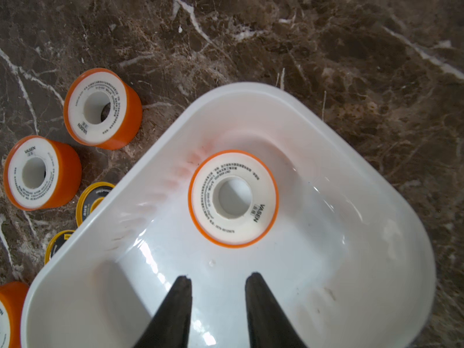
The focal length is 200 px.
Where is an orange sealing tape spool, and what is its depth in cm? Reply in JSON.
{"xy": [113, 127], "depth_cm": 18.4}
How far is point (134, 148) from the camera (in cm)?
20.4
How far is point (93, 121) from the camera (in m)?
0.20
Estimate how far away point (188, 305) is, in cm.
8.8
